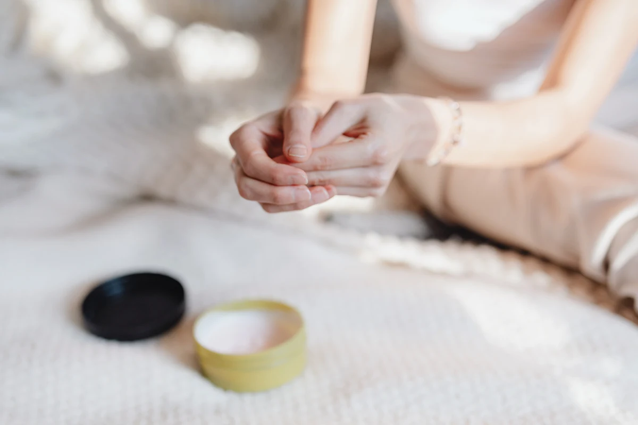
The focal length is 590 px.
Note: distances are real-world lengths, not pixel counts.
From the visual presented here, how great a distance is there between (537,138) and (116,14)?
2.75 feet

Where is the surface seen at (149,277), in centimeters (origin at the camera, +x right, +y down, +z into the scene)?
(-21, 8, 74)

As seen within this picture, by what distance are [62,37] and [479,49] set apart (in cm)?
77

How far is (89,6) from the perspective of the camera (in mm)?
1130

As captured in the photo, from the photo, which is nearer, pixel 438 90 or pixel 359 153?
pixel 359 153

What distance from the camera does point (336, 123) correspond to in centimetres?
61

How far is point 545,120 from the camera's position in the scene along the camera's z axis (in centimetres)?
77

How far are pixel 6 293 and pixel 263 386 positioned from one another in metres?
0.36

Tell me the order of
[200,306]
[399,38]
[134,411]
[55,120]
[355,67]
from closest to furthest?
[134,411], [200,306], [355,67], [55,120], [399,38]

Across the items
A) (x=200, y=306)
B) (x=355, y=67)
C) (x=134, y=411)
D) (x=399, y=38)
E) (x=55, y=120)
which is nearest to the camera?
(x=134, y=411)

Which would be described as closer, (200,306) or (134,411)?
(134,411)

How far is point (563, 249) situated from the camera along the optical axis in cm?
76

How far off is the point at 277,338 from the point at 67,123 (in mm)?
658

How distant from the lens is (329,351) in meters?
0.65

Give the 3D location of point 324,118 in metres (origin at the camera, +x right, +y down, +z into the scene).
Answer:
(0.01, -0.10, 0.61)

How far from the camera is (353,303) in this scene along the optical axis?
2.36 feet

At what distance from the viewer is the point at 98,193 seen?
973 millimetres

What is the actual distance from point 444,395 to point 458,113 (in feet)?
1.15

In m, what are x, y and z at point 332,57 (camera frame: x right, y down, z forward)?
(0.02, -0.23, 0.86)

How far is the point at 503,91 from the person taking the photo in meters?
0.95

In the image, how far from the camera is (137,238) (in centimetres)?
83

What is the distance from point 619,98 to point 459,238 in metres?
0.36

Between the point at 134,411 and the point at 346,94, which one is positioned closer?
the point at 134,411
